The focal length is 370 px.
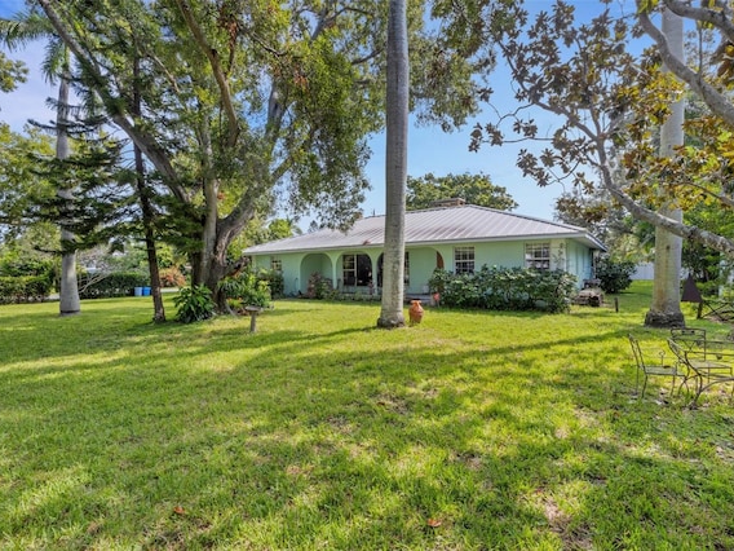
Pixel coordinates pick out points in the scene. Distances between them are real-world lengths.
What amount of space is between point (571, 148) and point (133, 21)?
1034 cm

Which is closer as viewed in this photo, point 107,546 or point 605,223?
point 107,546

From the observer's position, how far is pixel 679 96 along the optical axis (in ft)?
15.8

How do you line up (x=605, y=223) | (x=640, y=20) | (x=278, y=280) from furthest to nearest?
(x=605, y=223) > (x=278, y=280) > (x=640, y=20)

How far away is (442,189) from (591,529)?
38.5 meters

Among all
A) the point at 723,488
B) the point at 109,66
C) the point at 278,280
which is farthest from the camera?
the point at 278,280

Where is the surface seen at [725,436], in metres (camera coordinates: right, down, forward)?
(3.59, 1.61, 3.62)

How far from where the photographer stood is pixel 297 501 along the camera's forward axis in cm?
271

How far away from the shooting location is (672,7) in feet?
9.93

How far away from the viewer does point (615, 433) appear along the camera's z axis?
3684 mm

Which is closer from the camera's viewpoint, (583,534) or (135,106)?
(583,534)

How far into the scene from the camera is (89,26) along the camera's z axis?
10.3m

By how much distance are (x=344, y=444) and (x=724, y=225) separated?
1511cm

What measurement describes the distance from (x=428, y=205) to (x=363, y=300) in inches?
877

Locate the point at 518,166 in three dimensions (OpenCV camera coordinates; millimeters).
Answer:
(2599, -1867, 6243)

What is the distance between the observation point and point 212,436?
382cm

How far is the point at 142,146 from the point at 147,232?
245 centimetres

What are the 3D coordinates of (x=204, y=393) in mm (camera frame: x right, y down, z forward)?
(-2269, 1657, 5191)

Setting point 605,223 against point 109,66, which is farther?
point 605,223

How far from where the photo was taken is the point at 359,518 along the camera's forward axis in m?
2.52

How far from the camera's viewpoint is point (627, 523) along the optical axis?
242 cm

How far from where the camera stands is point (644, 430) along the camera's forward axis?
3.75 m

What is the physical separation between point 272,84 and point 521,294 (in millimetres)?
10854
